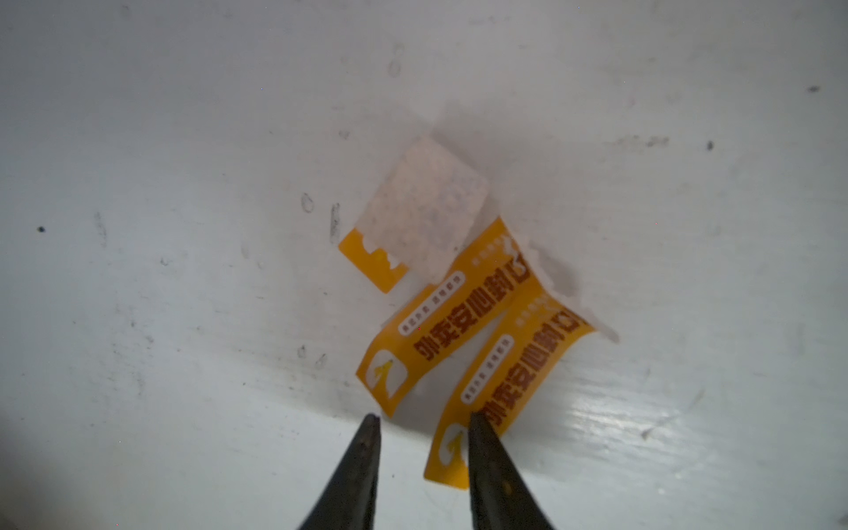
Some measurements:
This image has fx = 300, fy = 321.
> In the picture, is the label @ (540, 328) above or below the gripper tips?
above
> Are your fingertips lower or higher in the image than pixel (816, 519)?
higher
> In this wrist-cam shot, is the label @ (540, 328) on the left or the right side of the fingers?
right
